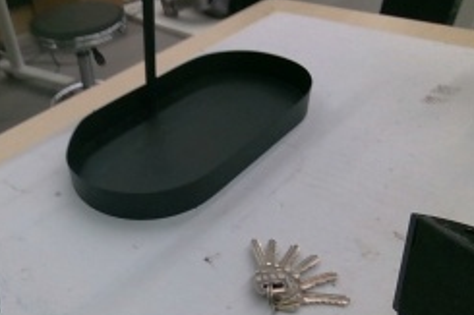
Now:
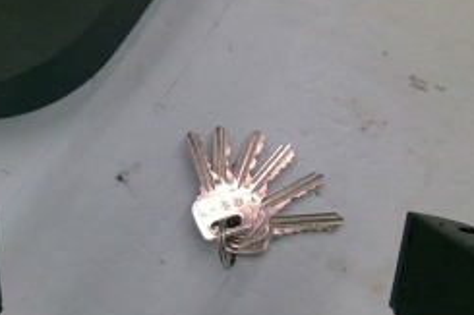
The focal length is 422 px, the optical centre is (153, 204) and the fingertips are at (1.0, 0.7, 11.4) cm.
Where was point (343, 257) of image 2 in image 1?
out of view
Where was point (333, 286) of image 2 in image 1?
out of view
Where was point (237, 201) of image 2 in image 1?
[281, 276]
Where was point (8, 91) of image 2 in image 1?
[148, 202]
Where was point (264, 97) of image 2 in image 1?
[300, 230]
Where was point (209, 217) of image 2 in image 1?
[263, 281]
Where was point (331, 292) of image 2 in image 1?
out of view
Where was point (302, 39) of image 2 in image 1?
[326, 206]
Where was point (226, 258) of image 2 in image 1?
[271, 309]
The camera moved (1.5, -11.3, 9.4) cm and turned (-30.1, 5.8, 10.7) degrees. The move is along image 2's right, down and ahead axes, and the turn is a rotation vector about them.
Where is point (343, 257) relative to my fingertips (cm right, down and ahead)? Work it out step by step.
Match in image 1: out of view, so can't triangulate
Depth by eye ≈ 17.5 cm
Right of the camera = (x - centre x) × depth / focal length = (343 - 153) × 17.5 / 422 = 7.9 cm
Down from the camera = (y - centre y) × depth / focal length = (257 - 204) × 17.5 / 422 = 2.2 cm
From the fingertips = (right, down, depth) - fingertips = (7.9, 2.2, 17.5) - (1.0, 0.7, 11.4) = (6.9, 1.5, 6.1) cm
Between the fingers? no
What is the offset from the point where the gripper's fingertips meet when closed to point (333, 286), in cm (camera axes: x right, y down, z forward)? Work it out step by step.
Match in image 1: out of view, so can't triangulate
Depth by eye ≈ 17.2 cm
Right of the camera = (x - centre x) × depth / focal length = (333 - 153) × 17.2 / 422 = 7.3 cm
Down from the camera = (y - centre y) × depth / focal length = (286 - 204) × 17.2 / 422 = 3.3 cm
From the fingertips = (right, down, depth) - fingertips = (7.3, 3.3, 17.2) - (1.0, 0.7, 11.4) = (6.3, 2.6, 5.8) cm
Between the fingers? no
